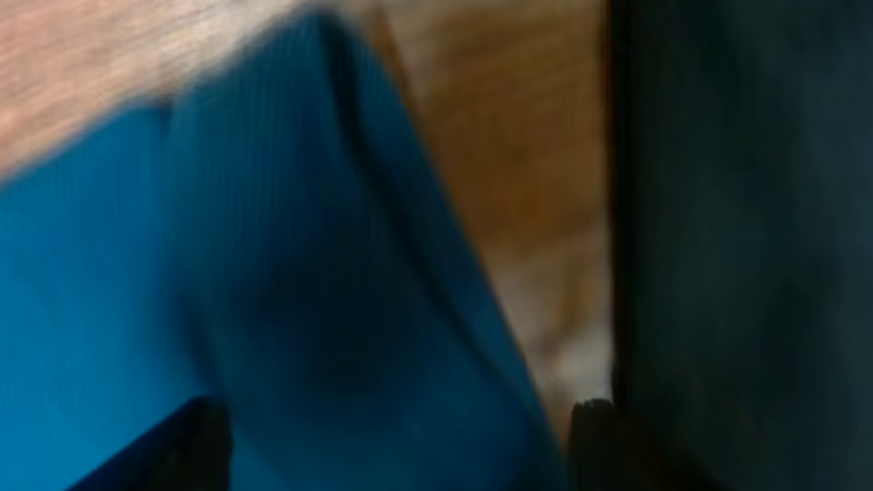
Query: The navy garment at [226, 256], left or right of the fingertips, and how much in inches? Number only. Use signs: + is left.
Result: +1.2
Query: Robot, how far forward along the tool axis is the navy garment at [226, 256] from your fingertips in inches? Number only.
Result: 0.8
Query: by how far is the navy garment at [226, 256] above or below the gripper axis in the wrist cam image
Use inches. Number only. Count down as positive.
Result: -0.7
